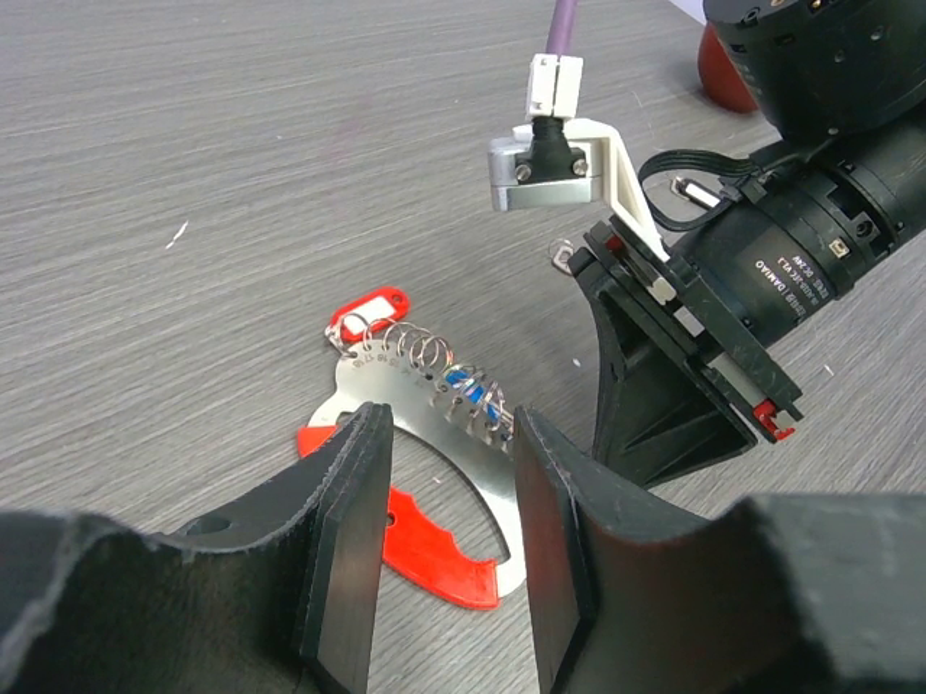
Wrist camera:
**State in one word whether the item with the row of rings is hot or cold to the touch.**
Unknown

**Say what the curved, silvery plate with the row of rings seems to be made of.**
It seems to be made of metal.

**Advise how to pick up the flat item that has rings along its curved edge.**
Grip it firmly by its handle and lift it slowly so the rings don't snag on anything.

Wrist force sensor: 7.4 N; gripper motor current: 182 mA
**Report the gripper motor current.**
The gripper motor current is 182 mA.

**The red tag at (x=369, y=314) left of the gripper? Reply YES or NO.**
YES

